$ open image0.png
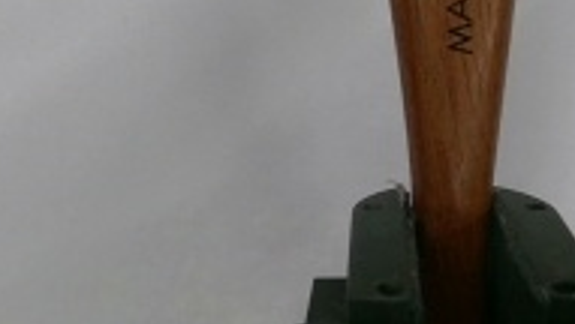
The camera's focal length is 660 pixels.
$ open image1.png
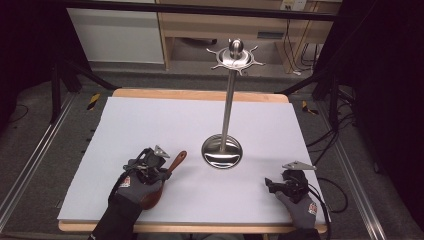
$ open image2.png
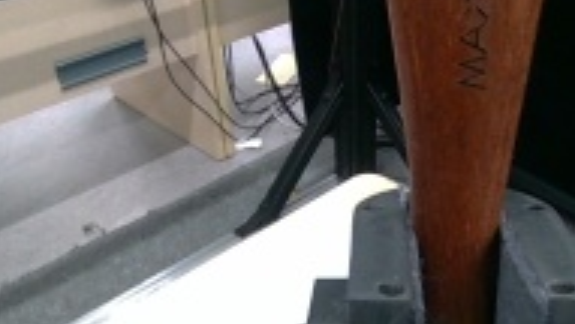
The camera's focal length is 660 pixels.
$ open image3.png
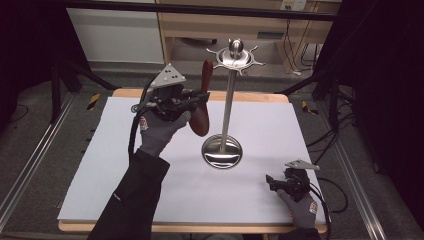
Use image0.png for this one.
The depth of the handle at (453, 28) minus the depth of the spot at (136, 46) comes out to -3.2 in.
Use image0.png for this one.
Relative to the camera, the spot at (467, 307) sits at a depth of 3.5 in.
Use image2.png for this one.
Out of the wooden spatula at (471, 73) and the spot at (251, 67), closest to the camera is the wooden spatula at (471, 73).
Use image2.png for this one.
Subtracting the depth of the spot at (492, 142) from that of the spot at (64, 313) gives 59.4 in.
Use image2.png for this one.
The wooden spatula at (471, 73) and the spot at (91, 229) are 73.7 in apart.
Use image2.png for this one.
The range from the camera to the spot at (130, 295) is 63.9 in.
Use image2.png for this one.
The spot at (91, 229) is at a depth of 73.0 in.
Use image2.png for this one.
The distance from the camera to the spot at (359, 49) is 64.3 in.
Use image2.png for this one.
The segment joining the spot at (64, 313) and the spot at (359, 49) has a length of 37.1 in.
